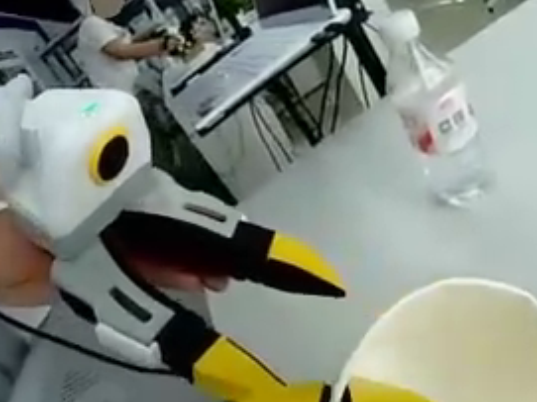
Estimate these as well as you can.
**Would the paper cup need a longer hook than the bottle @ column 429, row 96 to pull it in to the camera?**
No.

**In pixel coordinates where y counts downward from the top row, which of the bottle @ column 429, row 96 or the paper cup has the larger y value?**
The paper cup.

